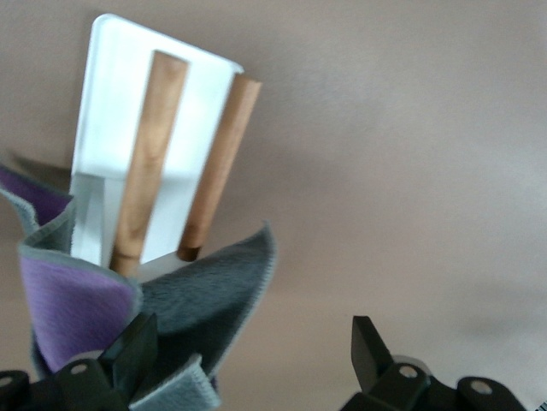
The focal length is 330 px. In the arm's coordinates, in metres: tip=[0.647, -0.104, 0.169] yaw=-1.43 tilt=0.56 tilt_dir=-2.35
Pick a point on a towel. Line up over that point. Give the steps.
Towel: pixel (205, 304)
Spot straight below the gripper: (197, 189)
Error right in the picture ≈ -0.018 m, ignoring height (the point only appears right of the landing spot because of the viewpoint)
Error up in the picture ≈ -0.021 m
Picture right, in the arm's axes = (cos(yaw), sin(yaw)) = (cos(-1.43), sin(-1.43)) = (0.140, -0.990)
Picture up, in the arm's axes = (-sin(yaw), cos(yaw)) = (0.990, 0.140)
Move = error right × picture right + error up × picture up = -0.018 × (0.140, -0.990) + (-0.021) × (0.990, 0.140) = (-0.023, 0.015) m
Goal = tip + move = (0.647, -0.104) + (-0.023, 0.015) = (0.624, -0.089) m
Length of the move = √((-0.023)² + 0.015²) = 0.027 m
Lined up already (within 0.02 m)? 0.027 ≥ 0.02, so no
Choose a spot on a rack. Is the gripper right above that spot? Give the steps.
Rack: pixel (116, 128)
Spot straight below the gripper: (197, 189)
Error right in the picture ≈ -0.055 m
Error up in the picture ≈ 0.063 m
Picture right, in the arm's axes = (cos(yaw), sin(yaw)) = (cos(-1.43), sin(-1.43)) = (0.140, -0.990)
Picture up, in the arm's axes = (-sin(yaw), cos(yaw)) = (0.990, 0.140)
Move = error right × picture right + error up × picture up = -0.055 × (0.140, -0.990) + 0.063 × (0.990, 0.140) = (0.055, 0.063) m
Goal = tip + move = (0.647, -0.104) + (0.055, 0.063) = (0.702, -0.041) m
Length of the move = √(0.055² + 0.063²) = 0.084 m
Lined up (within 0.02 m)? 0.084 ≥ 0.02, so no
